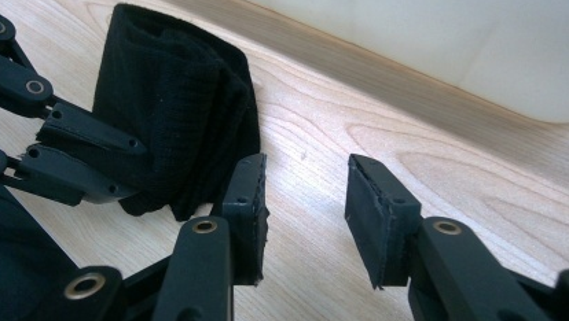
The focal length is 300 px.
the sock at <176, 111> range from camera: 11.7 centimetres
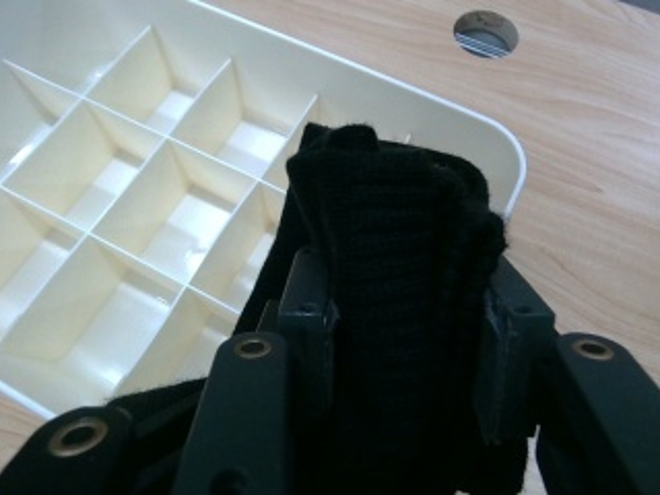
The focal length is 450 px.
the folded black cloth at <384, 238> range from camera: 7.8 centimetres
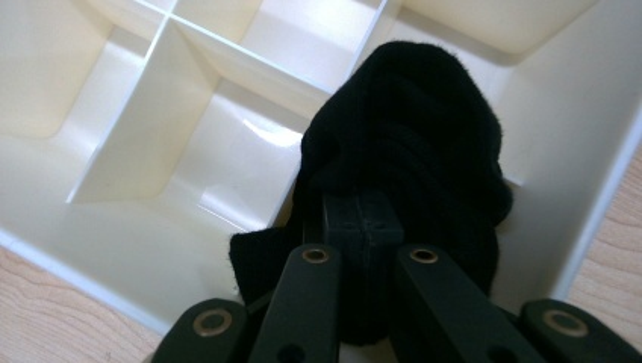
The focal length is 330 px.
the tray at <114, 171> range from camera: 10.7 centimetres
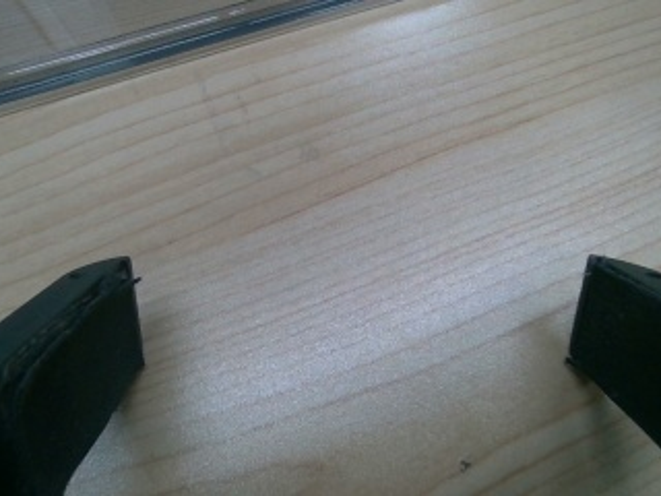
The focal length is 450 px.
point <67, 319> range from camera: 6.4 centimetres
